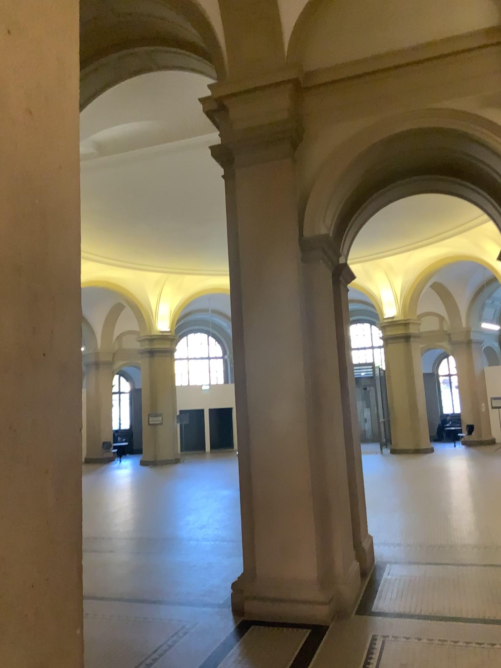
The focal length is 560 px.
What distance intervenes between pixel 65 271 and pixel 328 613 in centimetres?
391

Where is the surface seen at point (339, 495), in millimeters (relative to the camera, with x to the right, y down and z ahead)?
(776, 1461, 4801)

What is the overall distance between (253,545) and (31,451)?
377 cm

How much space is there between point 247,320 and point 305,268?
2.27 ft

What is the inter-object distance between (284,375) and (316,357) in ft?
1.04

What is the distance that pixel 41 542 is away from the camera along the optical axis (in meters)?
1.28

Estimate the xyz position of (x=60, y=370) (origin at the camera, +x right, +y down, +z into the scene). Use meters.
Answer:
(-0.48, 0.11, 1.40)

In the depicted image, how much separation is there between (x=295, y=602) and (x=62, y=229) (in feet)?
12.9

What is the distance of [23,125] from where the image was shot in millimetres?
1365

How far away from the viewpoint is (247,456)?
4816 mm

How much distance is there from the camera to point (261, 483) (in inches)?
187

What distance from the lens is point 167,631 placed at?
14.0 feet

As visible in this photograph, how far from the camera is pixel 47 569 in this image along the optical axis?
4.23 feet

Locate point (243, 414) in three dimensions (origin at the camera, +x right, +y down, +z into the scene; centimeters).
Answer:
(-6, 77, 487)

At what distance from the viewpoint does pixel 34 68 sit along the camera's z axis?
4.67 feet

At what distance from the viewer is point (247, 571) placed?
15.3ft

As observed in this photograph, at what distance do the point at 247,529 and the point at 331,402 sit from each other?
1.30 m

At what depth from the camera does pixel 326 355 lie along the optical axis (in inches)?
192
